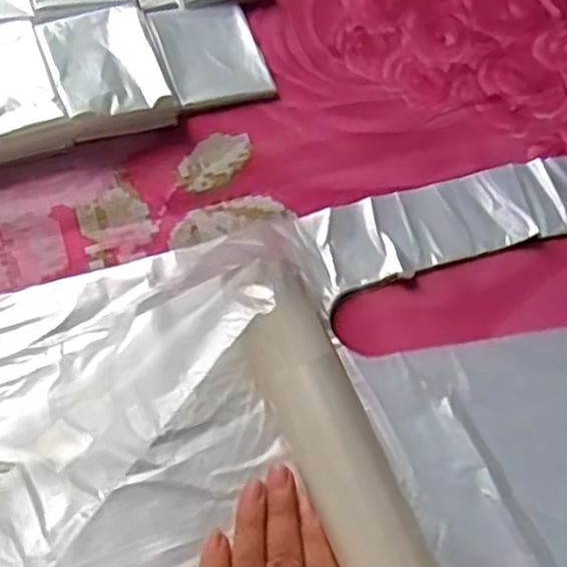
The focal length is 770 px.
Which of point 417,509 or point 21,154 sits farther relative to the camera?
point 21,154

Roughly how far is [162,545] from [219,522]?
0.090 feet

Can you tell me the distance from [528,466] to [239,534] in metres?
0.145

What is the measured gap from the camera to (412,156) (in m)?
0.468

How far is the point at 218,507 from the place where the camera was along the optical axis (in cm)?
35.9

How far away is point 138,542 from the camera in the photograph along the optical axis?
1.143 ft

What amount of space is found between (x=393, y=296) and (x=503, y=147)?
0.429 feet

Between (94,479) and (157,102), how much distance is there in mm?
226

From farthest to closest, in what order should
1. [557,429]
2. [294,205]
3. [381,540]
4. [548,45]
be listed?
[548,45] > [294,205] > [557,429] > [381,540]

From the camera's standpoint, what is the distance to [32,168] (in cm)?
44.0

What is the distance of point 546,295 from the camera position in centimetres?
43.3

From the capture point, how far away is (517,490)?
14.83 inches

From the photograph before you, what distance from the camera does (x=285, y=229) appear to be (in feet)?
1.396

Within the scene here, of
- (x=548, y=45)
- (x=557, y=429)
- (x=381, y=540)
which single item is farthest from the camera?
(x=548, y=45)

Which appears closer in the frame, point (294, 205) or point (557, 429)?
point (557, 429)

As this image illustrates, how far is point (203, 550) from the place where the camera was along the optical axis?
34.9 centimetres

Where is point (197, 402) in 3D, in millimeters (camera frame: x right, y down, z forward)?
(-43, 59, 384)

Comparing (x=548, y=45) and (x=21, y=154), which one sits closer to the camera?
(x=21, y=154)

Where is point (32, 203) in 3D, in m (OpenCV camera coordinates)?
(-0.142, -0.045, 0.429)

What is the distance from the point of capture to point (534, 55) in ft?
1.704

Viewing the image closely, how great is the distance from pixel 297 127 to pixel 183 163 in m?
0.075

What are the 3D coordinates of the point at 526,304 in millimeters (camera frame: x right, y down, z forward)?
(133, 11, 430)

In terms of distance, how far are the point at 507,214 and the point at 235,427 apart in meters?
0.202
